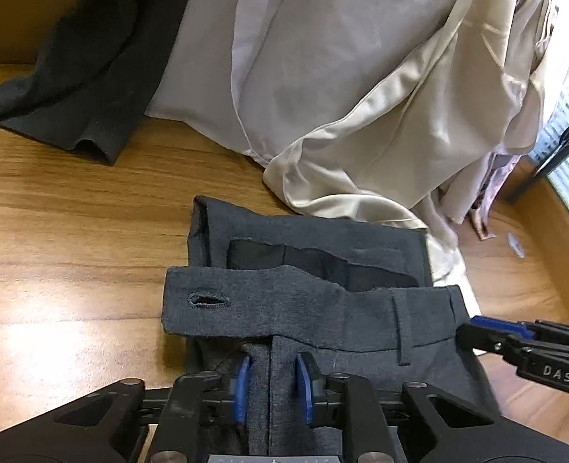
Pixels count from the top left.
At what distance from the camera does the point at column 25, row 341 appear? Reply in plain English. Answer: Seen from the camera, the point at column 25, row 341 lies at a depth of 13.2 cm.
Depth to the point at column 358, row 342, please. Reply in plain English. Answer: The point at column 358, row 342 has a depth from the camera of 16.7 cm.
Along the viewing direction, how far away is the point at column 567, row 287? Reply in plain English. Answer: In camera coordinates, the point at column 567, row 287 has a depth of 60.9 cm.
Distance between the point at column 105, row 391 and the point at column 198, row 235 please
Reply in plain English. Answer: Taking depth into account, the point at column 105, row 391 and the point at column 198, row 235 are 13.7 cm apart.
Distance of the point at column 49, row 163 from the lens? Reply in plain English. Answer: The estimated depth of the point at column 49, row 163 from the camera is 19.9 cm.
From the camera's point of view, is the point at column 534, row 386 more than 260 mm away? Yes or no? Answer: yes
